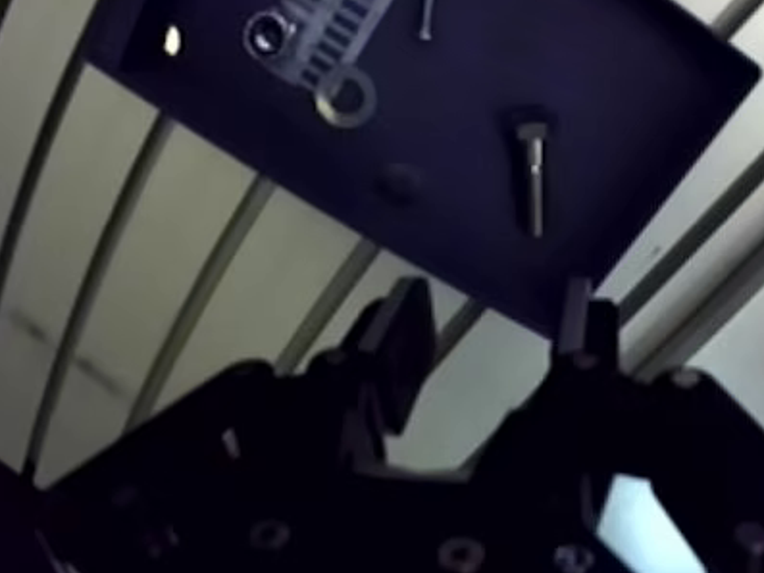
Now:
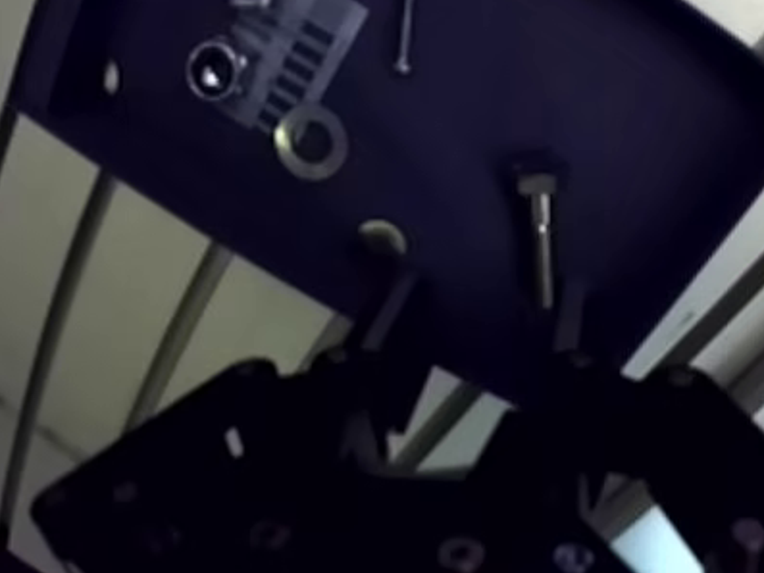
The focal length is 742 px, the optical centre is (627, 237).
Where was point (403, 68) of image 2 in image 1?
[425, 36]
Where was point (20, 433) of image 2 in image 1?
[57, 364]
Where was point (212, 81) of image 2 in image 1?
[264, 44]
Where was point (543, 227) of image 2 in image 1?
[536, 168]
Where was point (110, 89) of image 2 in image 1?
[171, 49]
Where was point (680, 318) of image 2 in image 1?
[648, 250]
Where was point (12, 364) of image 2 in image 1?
[59, 296]
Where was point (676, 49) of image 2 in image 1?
[646, 24]
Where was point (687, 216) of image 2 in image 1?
[655, 161]
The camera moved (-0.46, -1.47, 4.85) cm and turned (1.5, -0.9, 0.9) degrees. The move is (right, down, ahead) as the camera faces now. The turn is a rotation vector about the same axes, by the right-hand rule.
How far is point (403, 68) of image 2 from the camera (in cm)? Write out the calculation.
Same point in image 1: (425, 36)
Lens distortion: too large to triangulate
Estimated depth ~ 19.5 cm
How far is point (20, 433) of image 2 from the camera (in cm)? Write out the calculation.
Same point in image 1: (57, 364)
Lens distortion: too large to triangulate
Estimated depth ~ 25.0 cm
